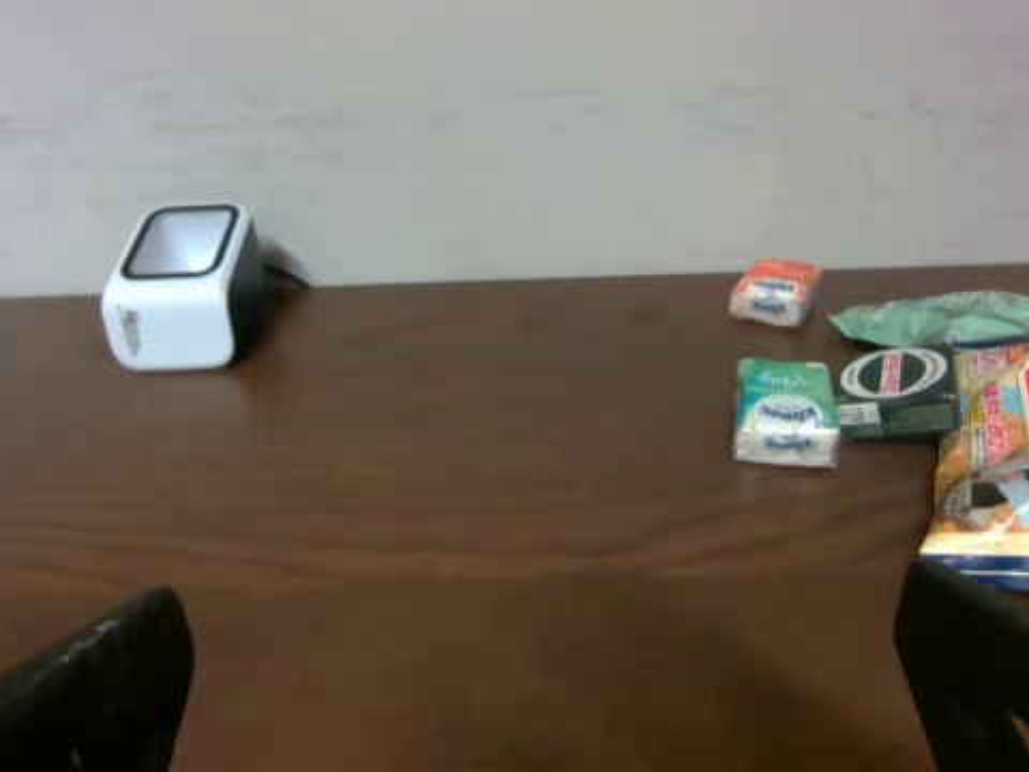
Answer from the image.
<question>Determine the vector, in centimeters, from the camera's origin to the light green snack packet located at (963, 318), with components along x right, y down, z forward.</question>
<answer>(30.5, -4.5, 48.0)</answer>
<question>What is the position of the white barcode scanner expressed in the camera frame? Axes: x right, y down, z forward. Answer in centimeters.</question>
<answer>(-23.0, -6.6, 46.9)</answer>
